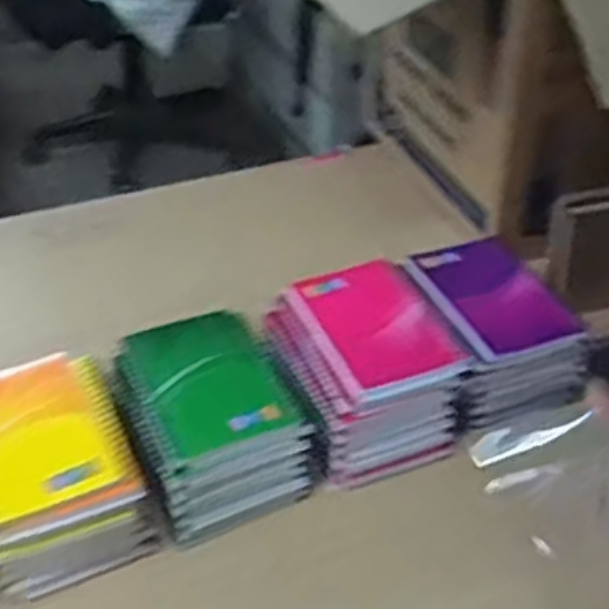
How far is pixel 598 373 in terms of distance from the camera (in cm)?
67.2

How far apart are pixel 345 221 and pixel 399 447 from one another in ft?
1.312

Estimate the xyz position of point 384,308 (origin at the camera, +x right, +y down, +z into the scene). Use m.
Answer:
(0.059, 0.003, 0.691)

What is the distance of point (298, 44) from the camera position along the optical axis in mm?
2753

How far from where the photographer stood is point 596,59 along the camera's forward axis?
142.0 centimetres

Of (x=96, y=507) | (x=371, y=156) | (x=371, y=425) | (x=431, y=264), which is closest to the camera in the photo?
(x=96, y=507)

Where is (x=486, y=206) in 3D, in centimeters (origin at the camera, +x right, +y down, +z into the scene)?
(16.9, -9.1, 86.1)

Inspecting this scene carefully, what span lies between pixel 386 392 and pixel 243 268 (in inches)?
16.95

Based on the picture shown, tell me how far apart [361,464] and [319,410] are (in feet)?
0.171

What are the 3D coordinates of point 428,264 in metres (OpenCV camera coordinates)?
(0.098, -0.031, 0.739)

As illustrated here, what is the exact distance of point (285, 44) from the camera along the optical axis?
2848mm

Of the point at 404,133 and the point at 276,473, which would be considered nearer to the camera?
the point at 276,473

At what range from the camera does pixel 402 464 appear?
2.184 ft

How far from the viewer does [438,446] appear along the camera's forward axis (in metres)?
0.673

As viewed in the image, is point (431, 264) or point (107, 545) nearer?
point (107, 545)

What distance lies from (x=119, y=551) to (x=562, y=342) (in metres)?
0.334

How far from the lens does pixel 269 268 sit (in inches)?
40.39

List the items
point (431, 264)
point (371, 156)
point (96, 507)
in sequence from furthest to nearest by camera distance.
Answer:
point (371, 156) → point (431, 264) → point (96, 507)

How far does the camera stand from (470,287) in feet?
2.410

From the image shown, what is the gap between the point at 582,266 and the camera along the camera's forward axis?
796 mm

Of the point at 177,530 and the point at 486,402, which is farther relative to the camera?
the point at 486,402

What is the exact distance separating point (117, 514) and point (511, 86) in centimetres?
48.1

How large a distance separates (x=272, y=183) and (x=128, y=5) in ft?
6.147
